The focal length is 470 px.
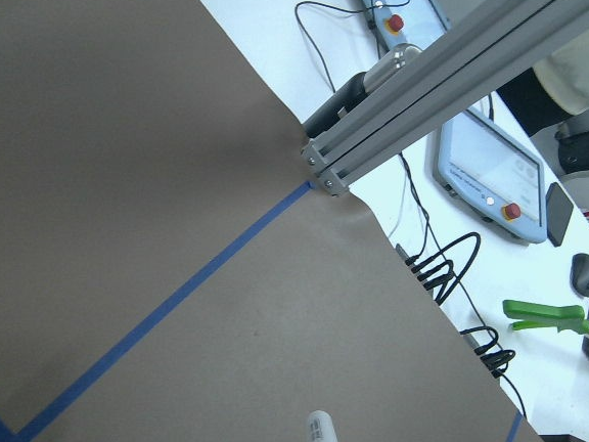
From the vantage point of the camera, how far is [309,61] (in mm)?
809

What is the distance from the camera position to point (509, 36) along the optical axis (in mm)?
349

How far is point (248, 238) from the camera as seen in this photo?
18.22 inches

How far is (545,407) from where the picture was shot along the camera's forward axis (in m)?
0.77

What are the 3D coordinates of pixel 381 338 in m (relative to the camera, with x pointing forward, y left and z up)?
(0.518, -0.096, -0.129)

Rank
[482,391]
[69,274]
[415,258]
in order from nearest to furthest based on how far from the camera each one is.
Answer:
1. [69,274]
2. [482,391]
3. [415,258]

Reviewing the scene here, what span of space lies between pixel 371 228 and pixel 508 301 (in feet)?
1.07

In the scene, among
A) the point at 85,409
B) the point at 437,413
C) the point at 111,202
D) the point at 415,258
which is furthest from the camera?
the point at 415,258

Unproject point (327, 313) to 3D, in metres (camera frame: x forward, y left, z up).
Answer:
(0.486, -0.034, -0.095)

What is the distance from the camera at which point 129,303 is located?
373 mm

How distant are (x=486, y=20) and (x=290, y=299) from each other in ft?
0.95

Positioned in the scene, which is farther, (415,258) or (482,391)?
(415,258)

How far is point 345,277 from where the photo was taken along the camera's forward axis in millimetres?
518

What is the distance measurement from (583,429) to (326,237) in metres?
0.65

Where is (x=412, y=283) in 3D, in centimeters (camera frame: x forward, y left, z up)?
(58.1, -14.5, -7.8)

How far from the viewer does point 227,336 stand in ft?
1.35

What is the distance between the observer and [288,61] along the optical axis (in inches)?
30.63

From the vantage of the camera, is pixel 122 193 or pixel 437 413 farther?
pixel 437 413

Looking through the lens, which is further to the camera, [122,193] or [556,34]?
[122,193]

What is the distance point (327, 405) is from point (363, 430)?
0.159 ft

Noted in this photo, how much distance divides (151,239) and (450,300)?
20.18 inches

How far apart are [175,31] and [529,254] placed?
2.524ft

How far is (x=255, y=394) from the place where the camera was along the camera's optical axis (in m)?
0.41
